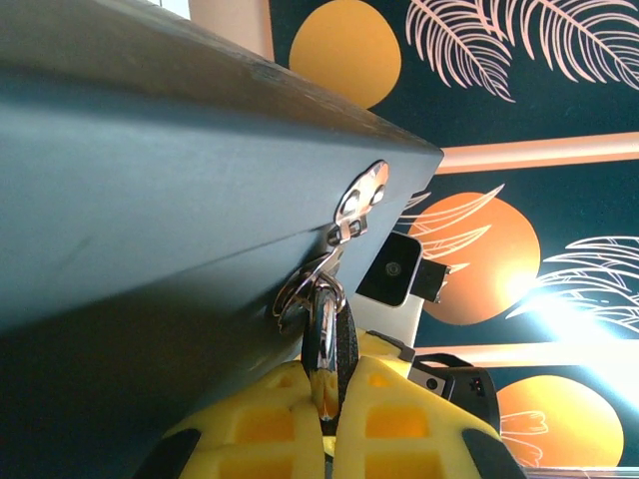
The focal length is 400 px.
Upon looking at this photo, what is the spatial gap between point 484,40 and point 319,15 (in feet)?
0.856

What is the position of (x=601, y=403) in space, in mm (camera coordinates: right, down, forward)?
(505, 288, 696)

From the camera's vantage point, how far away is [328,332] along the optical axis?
8.4 cm

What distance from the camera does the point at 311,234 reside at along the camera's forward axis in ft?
0.286

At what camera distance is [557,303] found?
0.670 metres

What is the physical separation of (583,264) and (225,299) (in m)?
0.742

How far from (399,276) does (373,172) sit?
140 mm

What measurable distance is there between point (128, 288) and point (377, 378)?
5.4 centimetres

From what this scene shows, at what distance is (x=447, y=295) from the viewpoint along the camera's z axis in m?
0.689

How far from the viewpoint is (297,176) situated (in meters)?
0.069

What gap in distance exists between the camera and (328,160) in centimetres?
7.6

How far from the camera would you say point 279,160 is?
0.204 ft

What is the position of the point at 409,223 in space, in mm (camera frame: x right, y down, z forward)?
(157, -32, 671)

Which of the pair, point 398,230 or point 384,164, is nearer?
point 384,164

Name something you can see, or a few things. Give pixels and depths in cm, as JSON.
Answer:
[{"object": "metal hasp", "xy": [360, 195], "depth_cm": 9.9}, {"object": "padlock", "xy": [343, 343], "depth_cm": 8.8}]

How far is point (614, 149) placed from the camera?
612mm

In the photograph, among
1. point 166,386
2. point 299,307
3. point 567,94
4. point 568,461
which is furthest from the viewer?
point 568,461

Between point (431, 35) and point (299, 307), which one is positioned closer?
point (299, 307)
